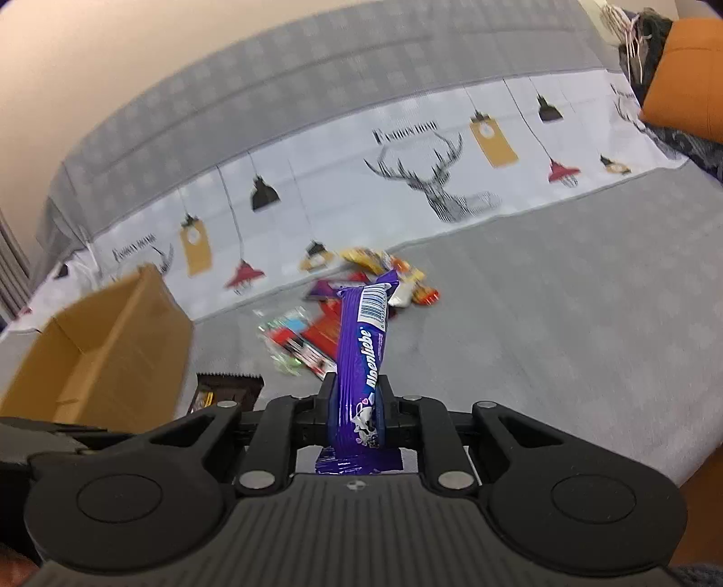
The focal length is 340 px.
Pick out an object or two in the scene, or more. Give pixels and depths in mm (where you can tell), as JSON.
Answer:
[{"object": "purple chocolate bar", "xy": [362, 352], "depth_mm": 140}, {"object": "cracker bar", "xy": [226, 389]}, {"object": "open cardboard box", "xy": [104, 348], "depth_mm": 290}]

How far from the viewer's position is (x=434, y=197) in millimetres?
561

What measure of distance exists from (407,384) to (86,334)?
0.57m

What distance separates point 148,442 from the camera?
0.06 m

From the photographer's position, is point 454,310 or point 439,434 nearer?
point 439,434

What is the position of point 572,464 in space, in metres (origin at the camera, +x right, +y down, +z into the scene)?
(0.045, 0.034, 0.054)

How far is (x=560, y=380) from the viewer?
26.4 cm

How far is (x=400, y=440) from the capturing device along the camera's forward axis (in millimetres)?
92

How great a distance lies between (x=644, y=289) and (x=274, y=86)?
2.324 feet

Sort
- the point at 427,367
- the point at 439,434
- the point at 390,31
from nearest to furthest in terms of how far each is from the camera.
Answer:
1. the point at 439,434
2. the point at 427,367
3. the point at 390,31

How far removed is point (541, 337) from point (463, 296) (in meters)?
0.11

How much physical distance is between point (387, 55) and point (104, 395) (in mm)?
735

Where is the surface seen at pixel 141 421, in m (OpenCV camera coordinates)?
(-0.244, 0.131, 0.307)

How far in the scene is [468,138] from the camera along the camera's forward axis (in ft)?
1.89

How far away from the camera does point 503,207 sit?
51.5 cm

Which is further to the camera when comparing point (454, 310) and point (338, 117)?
point (338, 117)

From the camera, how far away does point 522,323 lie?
0.33m

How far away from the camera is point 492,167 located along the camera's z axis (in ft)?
1.84
